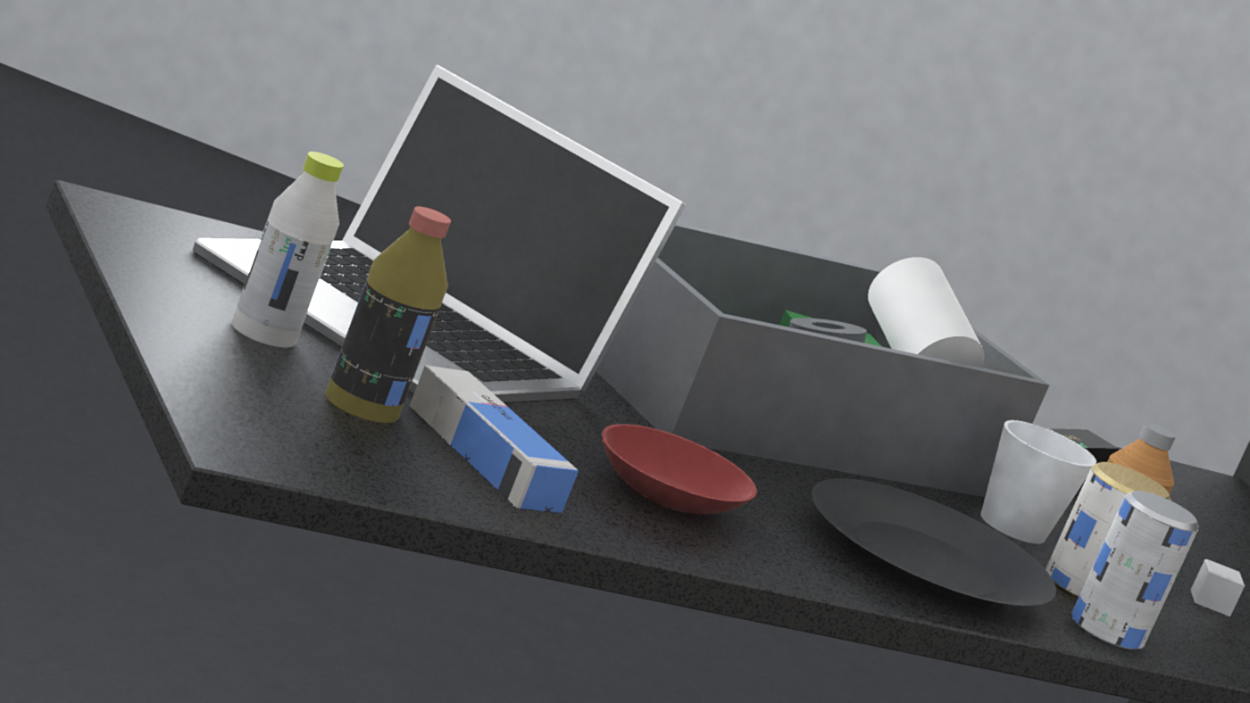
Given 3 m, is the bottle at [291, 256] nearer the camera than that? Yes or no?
Yes
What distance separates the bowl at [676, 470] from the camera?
The bowl at [676, 470] lies at roughly 2.39 m from the camera.
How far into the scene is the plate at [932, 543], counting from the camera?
The camera depth at the plate at [932, 543] is 2.48 m.
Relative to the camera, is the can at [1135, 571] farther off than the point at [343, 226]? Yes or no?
No
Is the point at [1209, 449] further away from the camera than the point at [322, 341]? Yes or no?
Yes
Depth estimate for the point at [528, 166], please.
Looking through the camera, the point at [528, 166] is about 2.57 m away.
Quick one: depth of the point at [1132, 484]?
The distance between the lens and the point at [1132, 484] is 2.48 m.
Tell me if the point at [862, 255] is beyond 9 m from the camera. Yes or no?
No
